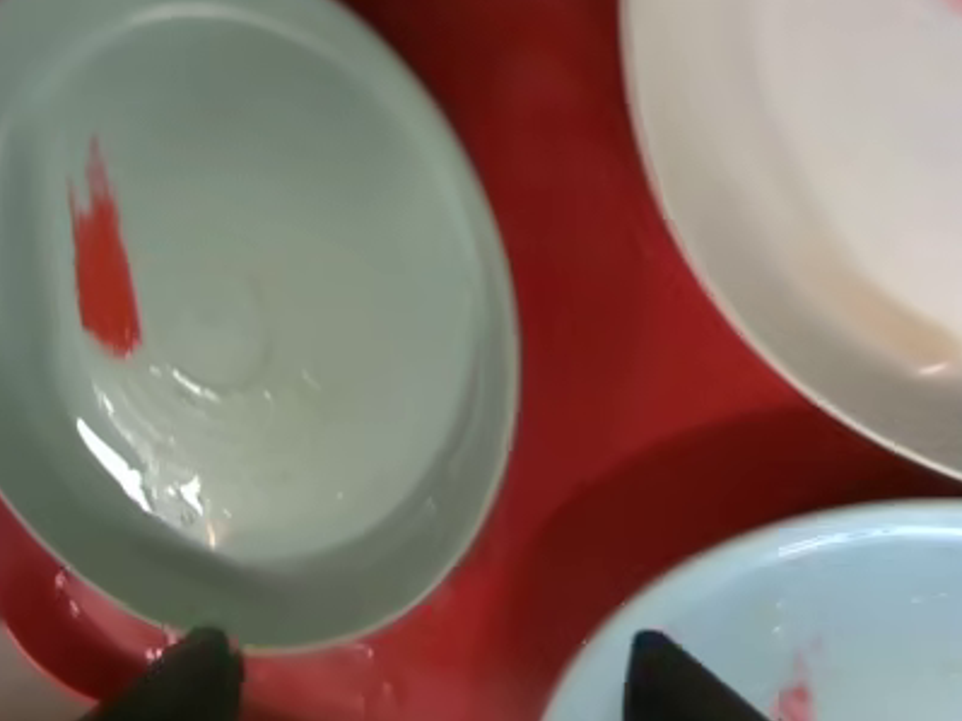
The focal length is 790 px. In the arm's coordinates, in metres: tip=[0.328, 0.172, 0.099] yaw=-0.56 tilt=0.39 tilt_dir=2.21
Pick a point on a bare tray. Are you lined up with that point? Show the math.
Bare tray: pixel (628, 454)
Going straight down, the gripper lands at: (583, 406)
Error right in the image ≈ 0.011 m
Error up in the image ≈ -0.011 m
Image right, in the arm's axes = (cos(yaw), sin(yaw)) = (cos(-0.56), sin(-0.56)) = (0.847, -0.531)
Image up, in the arm's axes = (-sin(yaw), cos(yaw)) = (0.531, 0.847)
Move = error right * image right + error up * image up = 0.011 * (0.847, -0.531) + (-0.011) * (0.531, 0.847) = (0.003, -0.015) m
Target = tip + move = (0.328, 0.172) + (0.003, -0.015) = (0.331, 0.157) m
Distance to move = sqrt(0.003^2 + (-0.015)^2) = 0.015 m
Lined up (within 0.02 m)? 0.015 < 0.02, so yes
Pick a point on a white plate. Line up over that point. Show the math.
White plate: pixel (914, 191)
Going straight down, the gripper lands at: (583, 406)
Error right in the image ≈ 0.061 m
Error up in the image ≈ 0.053 m
Image right, in the arm's axes = (cos(yaw), sin(yaw)) = (cos(-0.56), sin(-0.56)) = (0.847, -0.531)
Image up, in the arm's axes = (-sin(yaw), cos(yaw)) = (0.531, 0.847)
Move = error right * image right + error up * image up = 0.061 * (0.847, -0.531) + 0.053 * (0.531, 0.847) = (0.080, 0.012) m
Target = tip + move = (0.328, 0.172) + (0.080, 0.012) = (0.408, 0.184) m
Distance to move = sqrt(0.080^2 + 0.012^2) = 0.081 m
Already lined up (within 0.02 m)? 0.081 >= 0.02, so no
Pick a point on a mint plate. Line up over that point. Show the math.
Mint plate: pixel (239, 288)
Going straight down, the gripper lands at: (583, 406)
Error right in the image ≈ -0.097 m
Error up in the image ≈ 0.023 m
Image right, in the arm's axes = (cos(yaw), sin(yaw)) = (cos(-0.56), sin(-0.56)) = (0.847, -0.531)
Image up, in the arm's axes = (-sin(yaw), cos(yaw)) = (0.531, 0.847)
Move = error right * image right + error up * image up = -0.097 * (0.847, -0.531) + 0.023 * (0.531, 0.847) = (-0.070, 0.071) m
Target = tip + move = (0.328, 0.172) + (-0.070, 0.071) = (0.258, 0.243) m
Distance to move = sqrt((-0.070)^2 + 0.071^2) = 0.100 m
Already lined up (within 0.02 m)? 0.100 >= 0.02, so no
